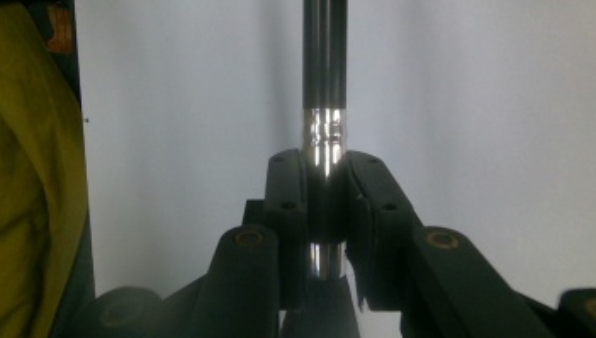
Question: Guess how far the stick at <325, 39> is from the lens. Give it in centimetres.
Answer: 8 cm.

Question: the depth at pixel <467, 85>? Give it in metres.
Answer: 0.17 m.

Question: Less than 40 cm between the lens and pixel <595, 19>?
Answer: Yes.

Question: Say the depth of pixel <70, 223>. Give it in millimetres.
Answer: 247 mm.

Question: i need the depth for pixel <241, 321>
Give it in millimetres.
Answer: 51 mm.

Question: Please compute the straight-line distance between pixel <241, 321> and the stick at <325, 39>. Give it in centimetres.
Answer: 6 cm.

